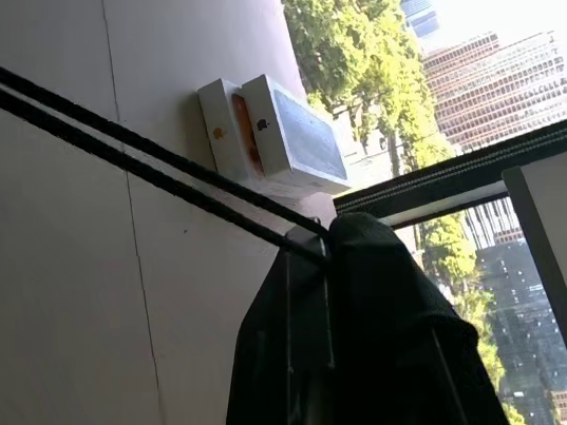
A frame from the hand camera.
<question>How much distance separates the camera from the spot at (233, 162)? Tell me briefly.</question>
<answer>36.8 centimetres, roughly.</answer>
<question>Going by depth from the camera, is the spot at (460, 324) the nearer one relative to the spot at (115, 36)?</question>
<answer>Yes.</answer>
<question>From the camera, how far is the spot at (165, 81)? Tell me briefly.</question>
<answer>It's 34.1 centimetres away.</answer>
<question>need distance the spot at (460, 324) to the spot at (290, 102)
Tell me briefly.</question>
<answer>They're about 35.3 centimetres apart.</answer>
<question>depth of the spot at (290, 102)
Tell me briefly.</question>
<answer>39.2 centimetres or so.</answer>
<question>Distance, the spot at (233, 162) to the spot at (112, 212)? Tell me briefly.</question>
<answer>Roughly 14.1 centimetres in a straight line.</answer>
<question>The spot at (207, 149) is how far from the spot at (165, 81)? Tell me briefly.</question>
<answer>I get 6.7 centimetres.</answer>
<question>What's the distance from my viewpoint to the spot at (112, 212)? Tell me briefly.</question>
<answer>Depth: 24.7 centimetres.</answer>
